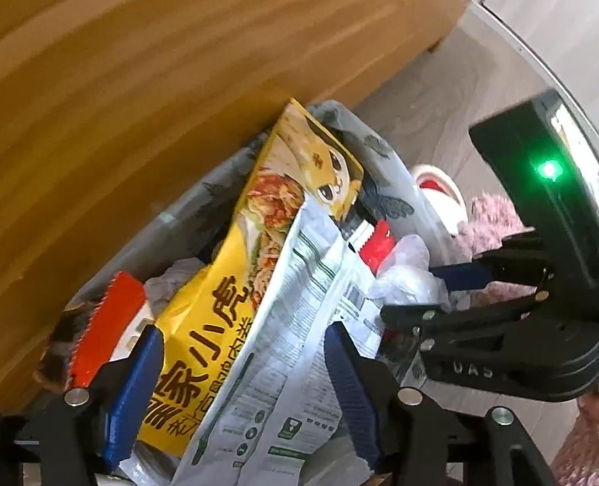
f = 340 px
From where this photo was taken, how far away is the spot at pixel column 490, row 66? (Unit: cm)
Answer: 73.7
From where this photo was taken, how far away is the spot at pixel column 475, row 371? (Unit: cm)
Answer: 14.8
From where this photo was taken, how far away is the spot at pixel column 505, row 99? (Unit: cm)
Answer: 70.2
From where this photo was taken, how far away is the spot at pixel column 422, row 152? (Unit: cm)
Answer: 53.7
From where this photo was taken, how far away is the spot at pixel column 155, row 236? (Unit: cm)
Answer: 17.0
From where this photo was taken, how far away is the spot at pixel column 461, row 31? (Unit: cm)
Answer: 76.1
